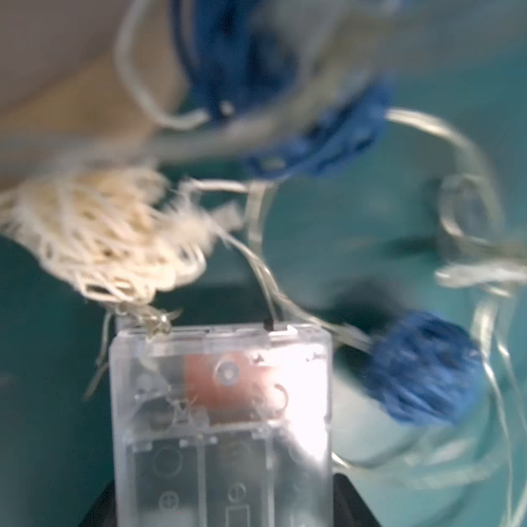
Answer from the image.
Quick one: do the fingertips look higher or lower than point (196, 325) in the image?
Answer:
The fingertips are lower in the image.
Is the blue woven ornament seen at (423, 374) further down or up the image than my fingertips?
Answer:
The blue woven ornament seen at (423, 374) is further up in the image.
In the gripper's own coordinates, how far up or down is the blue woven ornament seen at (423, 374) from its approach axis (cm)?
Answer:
Move 2.1 centimeters up.
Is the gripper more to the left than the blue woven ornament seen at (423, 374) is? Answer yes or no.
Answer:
yes
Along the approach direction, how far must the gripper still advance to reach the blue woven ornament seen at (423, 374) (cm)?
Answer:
1.4 centimeters along the approach axis.
